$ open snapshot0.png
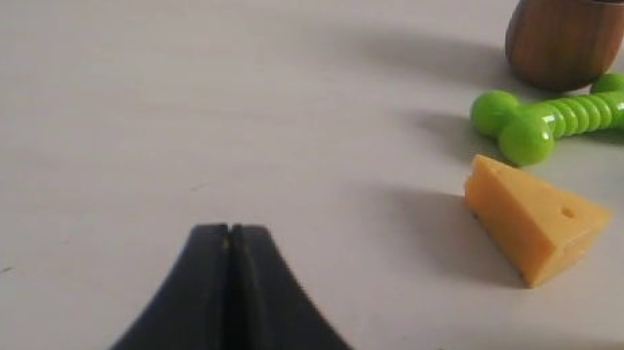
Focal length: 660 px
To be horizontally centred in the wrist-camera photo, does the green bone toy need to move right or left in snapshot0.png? left
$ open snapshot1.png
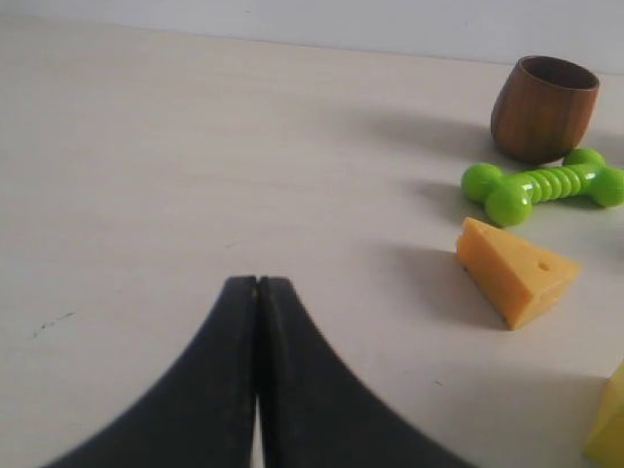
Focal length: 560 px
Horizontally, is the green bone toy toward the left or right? right
